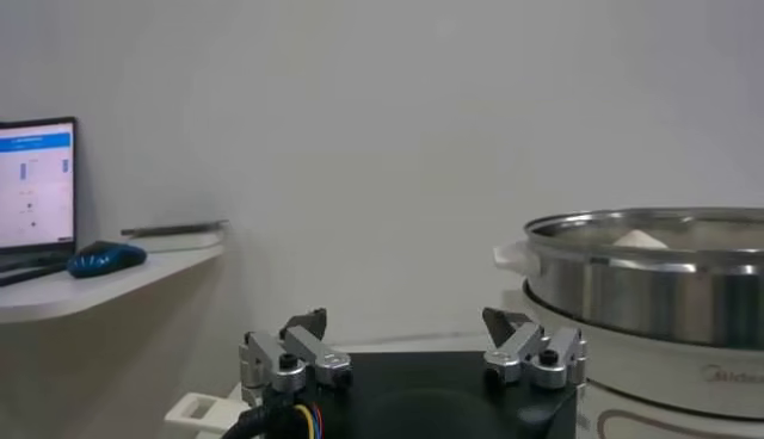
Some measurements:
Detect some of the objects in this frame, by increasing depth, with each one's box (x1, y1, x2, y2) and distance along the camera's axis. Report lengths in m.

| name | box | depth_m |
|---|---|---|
| white electric steamer pot | [494, 208, 764, 439] | 0.299 |
| white plastic handle | [165, 392, 249, 434] | 0.380 |
| white plastic handle | [493, 241, 541, 277] | 0.415 |
| blue computer mouse | [67, 241, 147, 278] | 0.482 |
| white book | [127, 230, 223, 253] | 0.649 |
| laptop | [0, 117, 76, 286] | 0.692 |

